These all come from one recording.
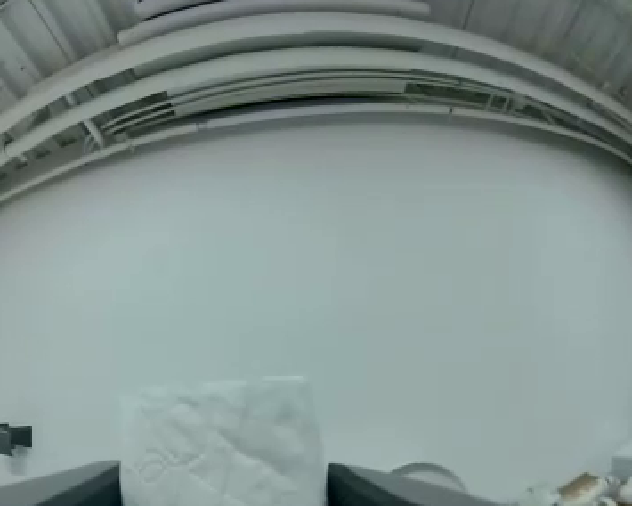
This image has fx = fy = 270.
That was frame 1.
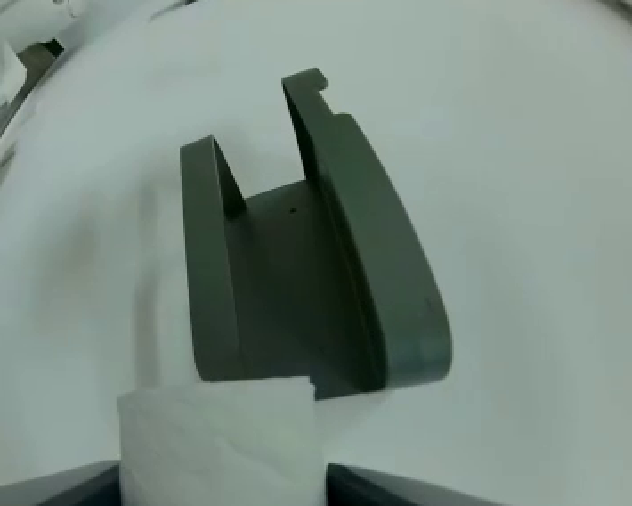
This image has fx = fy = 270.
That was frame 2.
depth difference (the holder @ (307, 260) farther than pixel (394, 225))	0.10m
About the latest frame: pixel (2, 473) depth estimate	0.10m
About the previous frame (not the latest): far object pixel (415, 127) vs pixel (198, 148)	pixel (415, 127)
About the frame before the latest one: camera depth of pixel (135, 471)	0.05m
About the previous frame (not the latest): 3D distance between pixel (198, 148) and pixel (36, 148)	1.31m
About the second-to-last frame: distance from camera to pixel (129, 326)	0.83m
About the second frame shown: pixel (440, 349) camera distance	0.08m
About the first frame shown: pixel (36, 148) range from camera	1.27m
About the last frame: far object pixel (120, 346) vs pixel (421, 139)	pixel (421, 139)
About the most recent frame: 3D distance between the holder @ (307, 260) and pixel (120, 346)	0.19m
